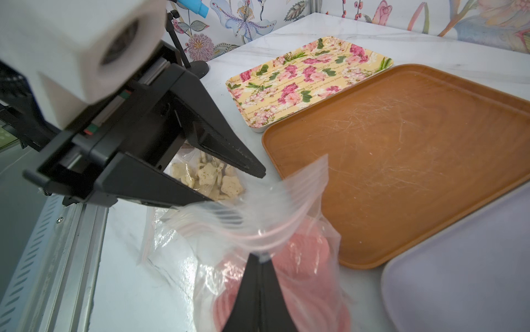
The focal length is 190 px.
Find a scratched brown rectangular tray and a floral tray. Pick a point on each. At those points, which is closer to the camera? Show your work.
Scratched brown rectangular tray: pixel (424, 137), depth ~ 24.2 cm
Floral tray: pixel (291, 82), depth ~ 40.4 cm
Compare the depths: 24.2 < 40.4
Closer: scratched brown rectangular tray
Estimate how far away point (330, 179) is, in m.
0.237
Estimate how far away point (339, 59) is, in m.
0.416
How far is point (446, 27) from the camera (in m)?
0.398
